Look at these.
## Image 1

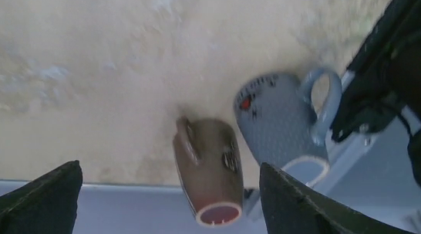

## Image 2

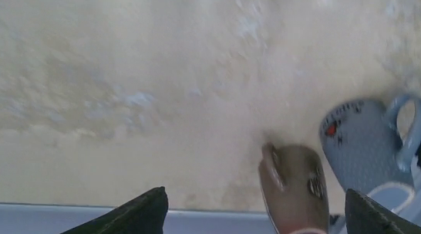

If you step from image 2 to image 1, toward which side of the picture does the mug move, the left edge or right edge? left edge
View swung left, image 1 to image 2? yes
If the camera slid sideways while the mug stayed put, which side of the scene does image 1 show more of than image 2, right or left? right
